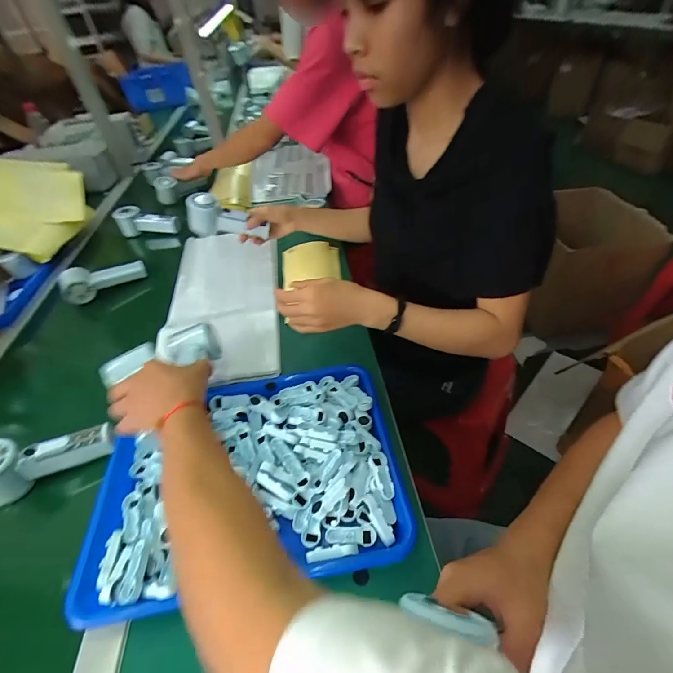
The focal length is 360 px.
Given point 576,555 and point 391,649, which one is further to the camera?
point 576,555

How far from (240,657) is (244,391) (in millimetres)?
337

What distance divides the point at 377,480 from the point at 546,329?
134.6cm

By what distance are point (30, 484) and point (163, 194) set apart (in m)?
0.79

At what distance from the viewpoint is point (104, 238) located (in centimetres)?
95.0

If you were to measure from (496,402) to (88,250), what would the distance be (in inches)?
44.10

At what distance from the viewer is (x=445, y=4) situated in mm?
399

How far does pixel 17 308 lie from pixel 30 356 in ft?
0.43

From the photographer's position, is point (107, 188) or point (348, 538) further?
point (107, 188)

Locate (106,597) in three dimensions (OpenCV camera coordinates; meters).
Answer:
(-0.211, 0.239, 0.330)

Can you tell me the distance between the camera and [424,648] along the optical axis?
13.6 cm

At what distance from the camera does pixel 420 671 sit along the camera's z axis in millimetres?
127

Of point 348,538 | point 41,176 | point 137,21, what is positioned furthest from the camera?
point 137,21

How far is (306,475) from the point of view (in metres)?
0.39

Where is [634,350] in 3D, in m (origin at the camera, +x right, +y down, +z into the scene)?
(0.745, 0.034, 0.899)

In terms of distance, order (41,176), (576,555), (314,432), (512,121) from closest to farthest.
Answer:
(576,555)
(314,432)
(512,121)
(41,176)

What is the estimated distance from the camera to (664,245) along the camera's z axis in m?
1.25

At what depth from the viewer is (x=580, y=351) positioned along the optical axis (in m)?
1.47

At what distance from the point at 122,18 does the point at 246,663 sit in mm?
2198

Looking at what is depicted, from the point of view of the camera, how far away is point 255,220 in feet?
2.24

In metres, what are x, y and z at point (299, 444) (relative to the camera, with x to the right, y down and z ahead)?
(-0.044, 0.128, 0.427)

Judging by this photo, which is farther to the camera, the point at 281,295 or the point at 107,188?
the point at 107,188

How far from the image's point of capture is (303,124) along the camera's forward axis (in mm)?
1008
